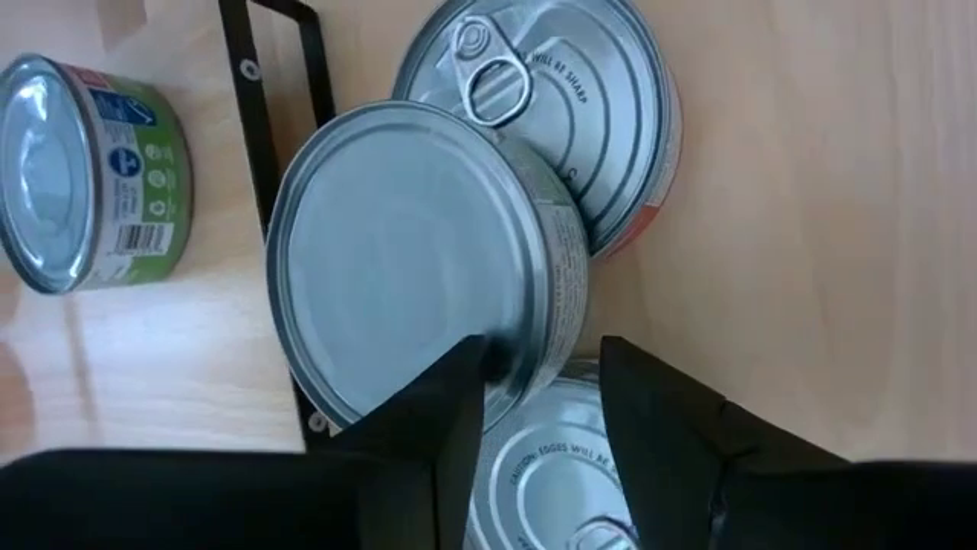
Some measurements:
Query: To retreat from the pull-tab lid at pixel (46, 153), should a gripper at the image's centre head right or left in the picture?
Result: right
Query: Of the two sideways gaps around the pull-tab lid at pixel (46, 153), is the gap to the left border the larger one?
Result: no
